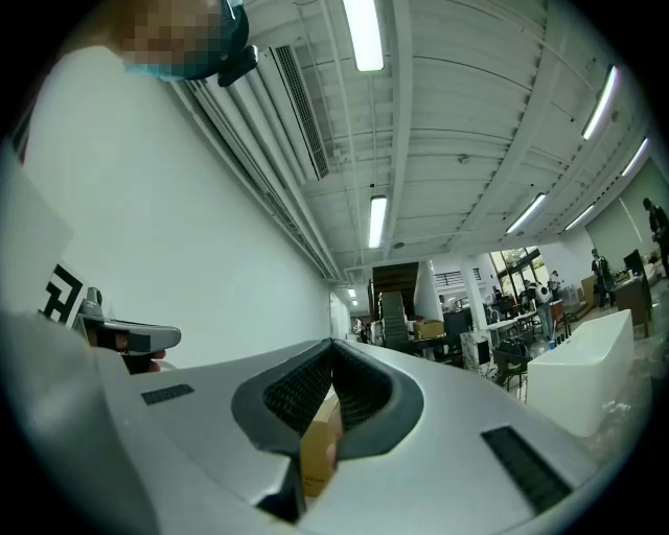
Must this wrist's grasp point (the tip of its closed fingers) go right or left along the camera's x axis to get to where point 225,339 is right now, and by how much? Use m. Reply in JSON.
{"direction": "left", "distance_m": 0.825}

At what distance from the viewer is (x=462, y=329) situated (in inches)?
106.00

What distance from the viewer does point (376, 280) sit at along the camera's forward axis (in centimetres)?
390.7

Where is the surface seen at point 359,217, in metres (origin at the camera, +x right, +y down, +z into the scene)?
(0.343, -0.657, 2.149)

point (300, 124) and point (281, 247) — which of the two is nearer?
point (300, 124)

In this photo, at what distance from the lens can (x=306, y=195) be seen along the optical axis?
6.706 ft

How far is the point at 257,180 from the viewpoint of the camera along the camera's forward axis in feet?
4.823

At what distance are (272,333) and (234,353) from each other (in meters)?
0.591

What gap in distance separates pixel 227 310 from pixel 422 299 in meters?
4.076

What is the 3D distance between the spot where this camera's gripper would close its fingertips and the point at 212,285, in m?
1.257

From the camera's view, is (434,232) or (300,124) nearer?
(300,124)

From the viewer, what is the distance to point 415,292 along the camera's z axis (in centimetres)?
407.1

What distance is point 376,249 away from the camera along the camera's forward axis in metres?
3.255

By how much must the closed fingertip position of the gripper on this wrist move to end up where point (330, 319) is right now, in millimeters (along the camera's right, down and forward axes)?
(-97, 1443, 4054)

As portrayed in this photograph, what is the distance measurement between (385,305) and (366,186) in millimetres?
2539

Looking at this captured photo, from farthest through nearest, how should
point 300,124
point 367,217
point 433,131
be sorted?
point 367,217
point 433,131
point 300,124

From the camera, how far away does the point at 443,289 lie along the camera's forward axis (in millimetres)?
3509

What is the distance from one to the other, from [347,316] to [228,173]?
165.36 inches

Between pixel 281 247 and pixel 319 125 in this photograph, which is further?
pixel 281 247

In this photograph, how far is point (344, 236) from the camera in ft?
9.680

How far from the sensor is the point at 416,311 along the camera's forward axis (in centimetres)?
396.7

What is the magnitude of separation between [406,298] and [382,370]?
470.4 cm

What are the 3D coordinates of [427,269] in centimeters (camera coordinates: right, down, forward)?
(225.1, 11.1, 351.8)

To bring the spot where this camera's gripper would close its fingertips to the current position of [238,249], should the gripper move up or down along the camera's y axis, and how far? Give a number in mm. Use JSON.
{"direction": "up", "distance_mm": 195}

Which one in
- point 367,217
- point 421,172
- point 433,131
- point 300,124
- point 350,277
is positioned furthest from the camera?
point 350,277

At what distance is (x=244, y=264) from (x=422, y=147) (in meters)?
2.272

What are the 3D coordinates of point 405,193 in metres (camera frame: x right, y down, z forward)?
(1.004, -1.010, 2.027)
